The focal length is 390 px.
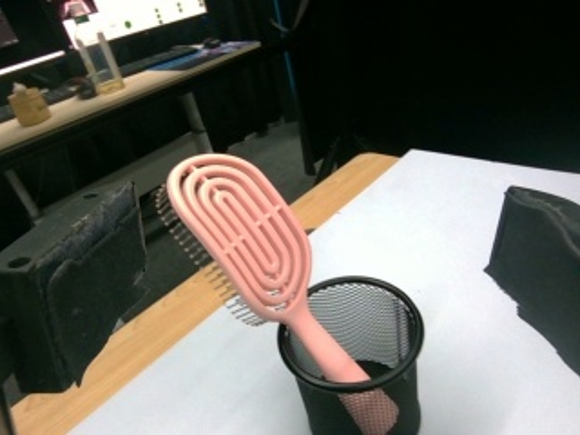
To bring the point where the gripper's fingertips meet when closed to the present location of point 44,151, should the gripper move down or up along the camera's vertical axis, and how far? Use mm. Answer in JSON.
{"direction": "up", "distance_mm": 150}

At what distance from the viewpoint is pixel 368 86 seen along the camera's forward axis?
136.0 cm

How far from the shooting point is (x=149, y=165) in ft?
5.640

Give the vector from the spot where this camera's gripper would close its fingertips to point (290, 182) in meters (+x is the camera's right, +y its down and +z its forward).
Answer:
(-0.001, -0.174, 1.884)

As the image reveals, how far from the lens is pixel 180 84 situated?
1.123 metres

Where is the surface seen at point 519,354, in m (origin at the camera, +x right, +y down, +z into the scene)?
(0.183, 0.109, 0.313)

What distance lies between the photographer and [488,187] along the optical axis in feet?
1.666

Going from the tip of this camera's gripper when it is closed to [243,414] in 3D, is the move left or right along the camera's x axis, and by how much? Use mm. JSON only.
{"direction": "left", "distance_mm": 42}

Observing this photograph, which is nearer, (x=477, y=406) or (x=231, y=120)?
(x=477, y=406)

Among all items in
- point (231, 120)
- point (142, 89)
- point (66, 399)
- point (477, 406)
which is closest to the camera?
point (477, 406)

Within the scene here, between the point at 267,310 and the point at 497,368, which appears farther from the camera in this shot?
the point at 497,368

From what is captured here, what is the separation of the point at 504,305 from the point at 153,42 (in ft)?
5.882

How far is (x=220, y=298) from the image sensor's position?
0.456 meters

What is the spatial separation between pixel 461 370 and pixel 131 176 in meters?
1.624

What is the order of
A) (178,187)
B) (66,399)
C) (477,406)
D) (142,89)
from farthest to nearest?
(142,89) > (66,399) > (477,406) > (178,187)

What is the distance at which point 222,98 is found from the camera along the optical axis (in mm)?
2360

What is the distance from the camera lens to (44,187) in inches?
58.69

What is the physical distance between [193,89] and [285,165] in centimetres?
105.2

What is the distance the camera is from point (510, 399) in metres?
0.284

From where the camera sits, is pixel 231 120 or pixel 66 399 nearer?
pixel 66 399

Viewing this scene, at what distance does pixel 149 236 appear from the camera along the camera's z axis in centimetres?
192.5

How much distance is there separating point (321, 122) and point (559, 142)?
0.806 meters

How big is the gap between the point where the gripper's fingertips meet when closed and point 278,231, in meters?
0.157

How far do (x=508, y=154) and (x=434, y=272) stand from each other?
2.910ft

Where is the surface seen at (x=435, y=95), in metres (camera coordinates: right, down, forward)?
(0.444, -0.373, 1.195)

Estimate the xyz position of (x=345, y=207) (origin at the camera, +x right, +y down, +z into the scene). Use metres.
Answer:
(0.076, -0.014, 0.541)

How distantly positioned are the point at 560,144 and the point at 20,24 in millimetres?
1654
